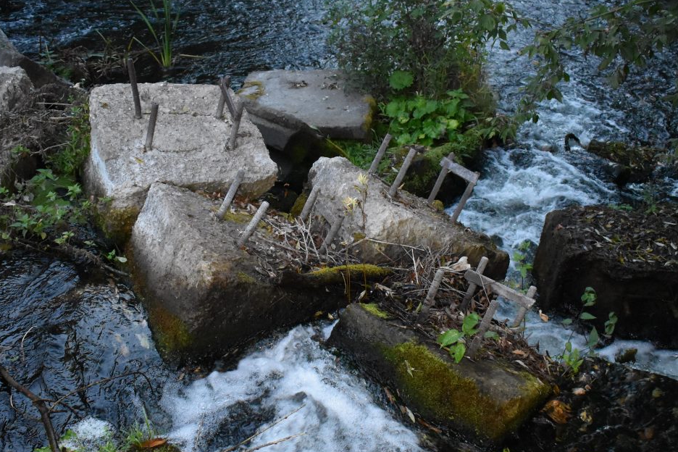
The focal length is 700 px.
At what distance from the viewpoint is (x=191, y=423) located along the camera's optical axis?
4126 mm

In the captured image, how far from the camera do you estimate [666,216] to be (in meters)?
5.54

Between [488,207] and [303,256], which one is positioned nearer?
[303,256]

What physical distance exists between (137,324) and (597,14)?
366 centimetres

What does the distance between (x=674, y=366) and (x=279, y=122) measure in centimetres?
408

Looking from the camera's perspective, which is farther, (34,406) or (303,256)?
(303,256)

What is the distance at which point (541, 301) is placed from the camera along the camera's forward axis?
5.42 meters

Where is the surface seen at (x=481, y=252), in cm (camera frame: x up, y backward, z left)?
(-19, -507, -102)

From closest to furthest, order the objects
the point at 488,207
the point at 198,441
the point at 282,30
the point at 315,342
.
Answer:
1. the point at 198,441
2. the point at 315,342
3. the point at 488,207
4. the point at 282,30

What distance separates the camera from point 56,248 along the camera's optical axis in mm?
5405

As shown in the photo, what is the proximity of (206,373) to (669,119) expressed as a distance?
624 centimetres

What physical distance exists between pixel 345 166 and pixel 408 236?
0.86 metres

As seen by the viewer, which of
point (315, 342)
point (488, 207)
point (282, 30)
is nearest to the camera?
point (315, 342)

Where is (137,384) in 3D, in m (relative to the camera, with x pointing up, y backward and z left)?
(-1.01, -4.39, 1.29)

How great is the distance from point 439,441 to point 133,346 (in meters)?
2.11

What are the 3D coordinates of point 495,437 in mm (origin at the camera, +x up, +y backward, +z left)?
(-1195, -3953, -880)

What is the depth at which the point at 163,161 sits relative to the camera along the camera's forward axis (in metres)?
5.49

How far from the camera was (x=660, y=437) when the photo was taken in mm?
4229

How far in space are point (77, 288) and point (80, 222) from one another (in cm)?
79

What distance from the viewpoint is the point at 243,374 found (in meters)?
4.47

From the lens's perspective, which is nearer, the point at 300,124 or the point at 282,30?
the point at 300,124

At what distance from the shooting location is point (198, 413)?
4190 millimetres

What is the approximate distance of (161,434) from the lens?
4.06 meters
